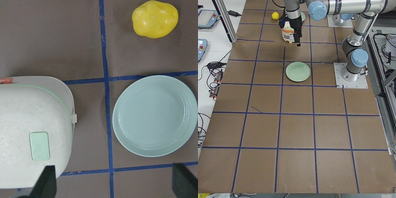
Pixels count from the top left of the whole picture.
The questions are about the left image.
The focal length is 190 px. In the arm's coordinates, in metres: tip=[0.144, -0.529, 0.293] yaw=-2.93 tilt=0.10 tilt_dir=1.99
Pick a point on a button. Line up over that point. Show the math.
Button: pixel (40, 145)
Spot straight below the gripper: (101, 99)
Offset right in the picture: about -0.094 m
Offset up in the picture: about -0.028 m
Picture right, in the arm's axes = (cos(yaw), sin(yaw)) = (cos(-2.93), sin(-2.93)) = (-0.978, -0.210)
Picture up, in the arm's axes = (-sin(yaw), cos(yaw)) = (0.210, -0.978)
Move = offset right * picture right + offset up * picture up = -0.094 * (-0.978, -0.210) + (-0.028) * (0.210, -0.978) = (0.086, 0.047) m
Target = tip + move = (0.144, -0.529) + (0.086, 0.047) = (0.230, -0.482) m
Length of the move = sqrt(0.086^2 + 0.047^2) = 0.098 m
Lined up already (within 0.02 m)? 0.098 >= 0.02, so no
